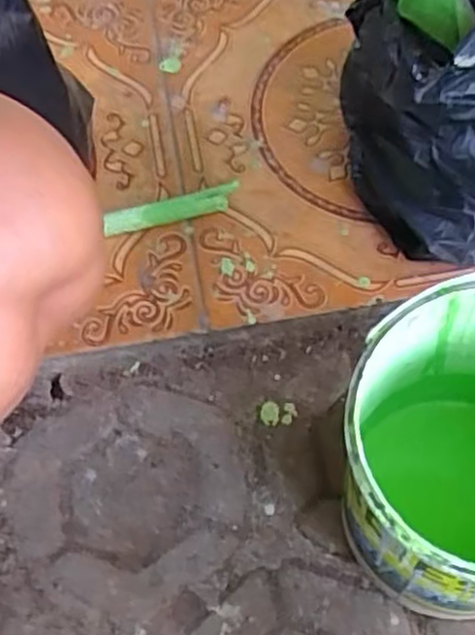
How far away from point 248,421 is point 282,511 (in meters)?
0.080

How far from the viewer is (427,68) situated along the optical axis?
0.530 metres

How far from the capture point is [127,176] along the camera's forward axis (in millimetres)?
691

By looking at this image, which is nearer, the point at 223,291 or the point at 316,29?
the point at 223,291

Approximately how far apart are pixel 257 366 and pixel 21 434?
20.0cm

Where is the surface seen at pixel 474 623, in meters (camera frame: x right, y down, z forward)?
(0.176, 0.227, 0.508)

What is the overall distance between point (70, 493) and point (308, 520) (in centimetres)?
19.0

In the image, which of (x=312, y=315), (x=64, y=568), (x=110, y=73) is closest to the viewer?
(x=64, y=568)

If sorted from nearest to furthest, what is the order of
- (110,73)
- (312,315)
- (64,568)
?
(64,568), (312,315), (110,73)

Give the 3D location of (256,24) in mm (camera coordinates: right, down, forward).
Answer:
(22, -281, 774)

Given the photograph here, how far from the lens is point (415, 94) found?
532mm

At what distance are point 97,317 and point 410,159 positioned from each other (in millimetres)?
285

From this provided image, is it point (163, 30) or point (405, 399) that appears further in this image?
point (163, 30)

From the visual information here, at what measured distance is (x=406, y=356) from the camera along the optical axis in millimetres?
477

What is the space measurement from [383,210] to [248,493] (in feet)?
0.866

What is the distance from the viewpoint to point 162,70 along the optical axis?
750 mm

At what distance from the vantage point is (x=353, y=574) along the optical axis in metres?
0.534

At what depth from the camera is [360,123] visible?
654 millimetres

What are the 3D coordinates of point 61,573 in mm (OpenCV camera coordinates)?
(-134, 196, 555)

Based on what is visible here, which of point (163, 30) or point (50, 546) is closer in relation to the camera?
point (50, 546)

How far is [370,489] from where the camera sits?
1.273ft

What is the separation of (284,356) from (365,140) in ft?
0.634

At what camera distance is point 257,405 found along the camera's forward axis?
606 millimetres
